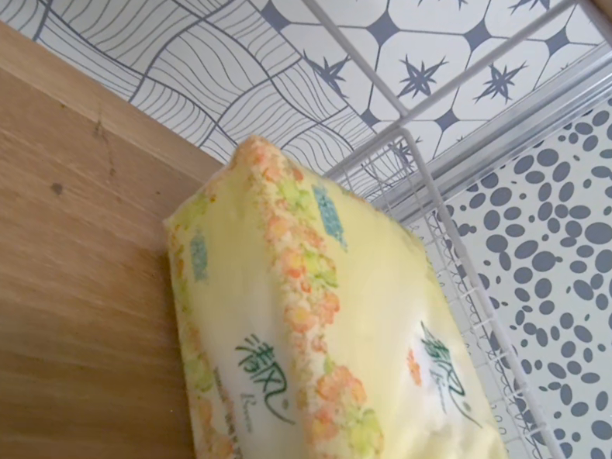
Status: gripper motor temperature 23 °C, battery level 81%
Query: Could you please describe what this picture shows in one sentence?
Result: A yellow plastic-wrapped pack with a floral design and green Chinese characters sits beside a wooden surface and a white wire rack, with blue-grey and white patterned surfaces behind it.
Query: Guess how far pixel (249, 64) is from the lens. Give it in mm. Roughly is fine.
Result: 394 mm
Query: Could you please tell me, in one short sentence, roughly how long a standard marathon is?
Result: A standard marathon is about 42.2 kilometres long.
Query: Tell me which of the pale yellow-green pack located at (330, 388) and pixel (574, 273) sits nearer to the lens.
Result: The pale yellow-green pack located at (330, 388)
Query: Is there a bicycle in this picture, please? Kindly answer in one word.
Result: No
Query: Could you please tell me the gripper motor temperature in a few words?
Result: 23 °C
